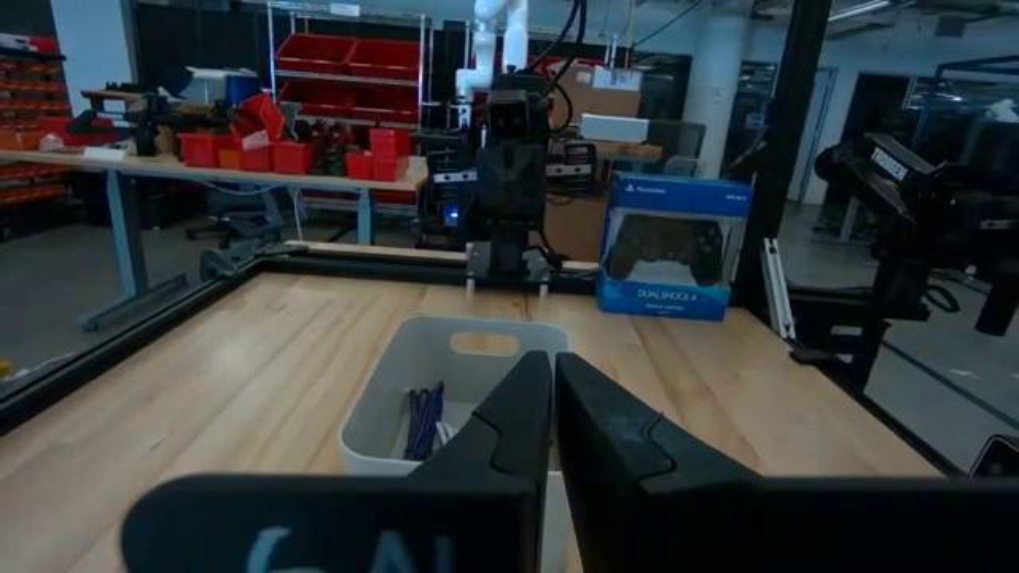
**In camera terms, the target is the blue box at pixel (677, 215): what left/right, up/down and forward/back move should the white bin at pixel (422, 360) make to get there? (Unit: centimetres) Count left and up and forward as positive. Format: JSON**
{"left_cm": -29.7, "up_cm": 16.1, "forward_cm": 24.3}

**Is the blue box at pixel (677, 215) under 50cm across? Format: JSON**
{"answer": true}

